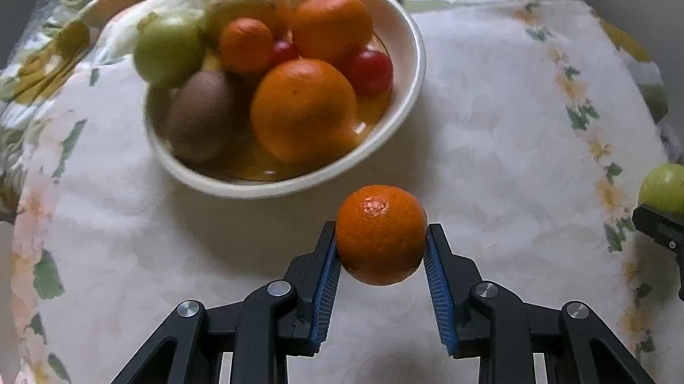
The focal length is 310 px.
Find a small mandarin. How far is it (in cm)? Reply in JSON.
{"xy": [380, 233], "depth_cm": 9.7}
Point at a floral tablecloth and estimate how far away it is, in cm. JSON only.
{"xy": [486, 126], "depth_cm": 20.7}
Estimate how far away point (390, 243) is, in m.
0.096
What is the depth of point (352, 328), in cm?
14.5
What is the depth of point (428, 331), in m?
0.146
